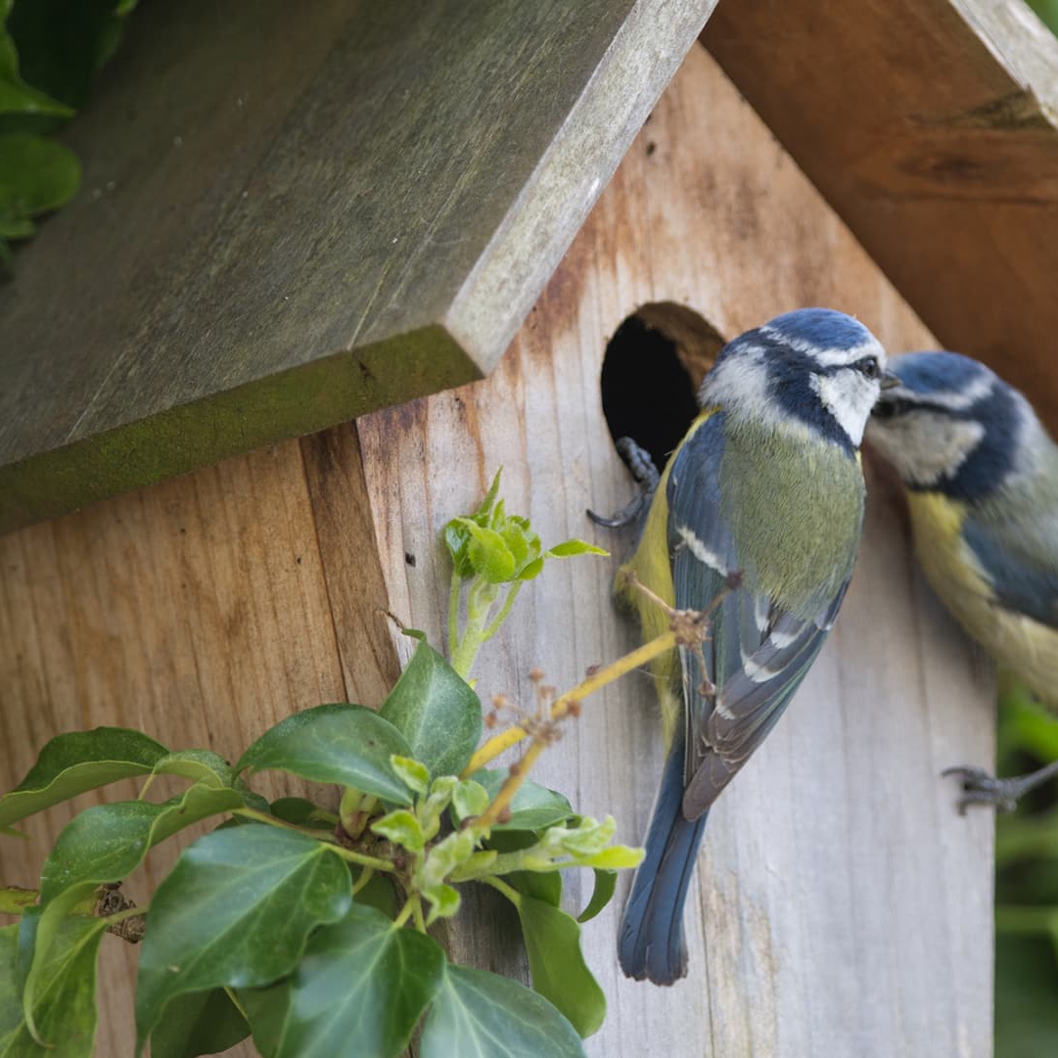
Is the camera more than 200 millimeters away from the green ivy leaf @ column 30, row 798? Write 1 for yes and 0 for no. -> 1
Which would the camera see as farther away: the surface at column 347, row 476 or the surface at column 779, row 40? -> surface at column 779, row 40
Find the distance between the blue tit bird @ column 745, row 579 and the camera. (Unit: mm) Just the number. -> 447
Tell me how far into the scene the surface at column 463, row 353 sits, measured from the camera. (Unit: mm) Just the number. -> 376
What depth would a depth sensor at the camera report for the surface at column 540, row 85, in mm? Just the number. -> 414
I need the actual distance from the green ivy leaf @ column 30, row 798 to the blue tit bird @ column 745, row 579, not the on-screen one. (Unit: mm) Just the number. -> 126
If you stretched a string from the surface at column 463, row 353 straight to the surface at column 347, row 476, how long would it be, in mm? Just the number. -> 37
